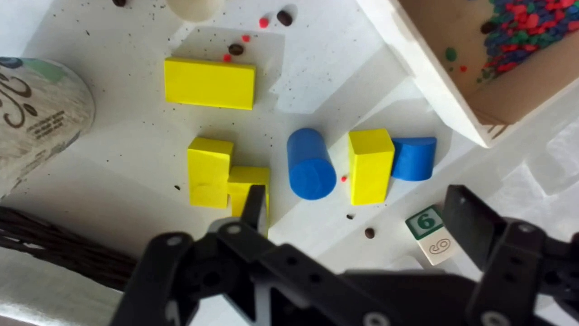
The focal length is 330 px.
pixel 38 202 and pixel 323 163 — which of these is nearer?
pixel 323 163

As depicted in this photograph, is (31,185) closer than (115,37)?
No

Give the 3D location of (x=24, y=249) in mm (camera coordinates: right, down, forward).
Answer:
(-187, 59, 232)

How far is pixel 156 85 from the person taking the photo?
237mm

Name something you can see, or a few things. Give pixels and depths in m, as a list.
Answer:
- upright blue cylinder (311, 164): 0.200 m

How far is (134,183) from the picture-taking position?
0.266m

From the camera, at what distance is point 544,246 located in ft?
0.356

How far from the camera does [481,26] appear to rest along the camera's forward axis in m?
0.226

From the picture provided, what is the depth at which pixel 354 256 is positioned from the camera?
0.301 meters

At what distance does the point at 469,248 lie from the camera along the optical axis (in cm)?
13.9

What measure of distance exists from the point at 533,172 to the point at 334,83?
0.185 metres

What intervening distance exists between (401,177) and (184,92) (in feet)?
0.562

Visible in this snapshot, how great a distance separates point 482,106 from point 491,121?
0.098 ft

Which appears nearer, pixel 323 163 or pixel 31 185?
pixel 323 163

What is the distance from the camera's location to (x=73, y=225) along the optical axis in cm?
27.8

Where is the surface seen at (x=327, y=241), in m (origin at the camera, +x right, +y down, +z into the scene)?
(0.031, 0.068, 0.294)

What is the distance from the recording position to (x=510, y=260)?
93mm

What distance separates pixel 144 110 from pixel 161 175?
5.2cm
